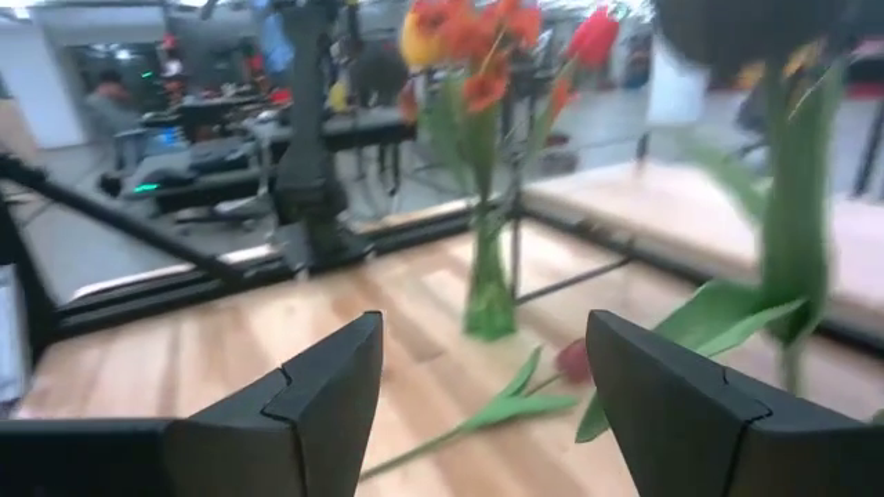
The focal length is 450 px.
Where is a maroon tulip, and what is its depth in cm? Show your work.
Location: (572, 359)
Opposite edges: (568, 345), (577, 383)
Span in pixels = √((577 − 568)² + (383 − 345)²) = 39 px
True span ≈ 3.6 cm
Distance from the camera = focal length × true span ÷ span in pixels = 450 × 3.6 ÷ 39 = 41.5 cm
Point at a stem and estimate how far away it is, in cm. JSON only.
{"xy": [449, 435], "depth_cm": 36.7}
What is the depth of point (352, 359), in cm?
8.0
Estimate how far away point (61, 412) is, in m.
0.428
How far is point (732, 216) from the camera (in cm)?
37.0
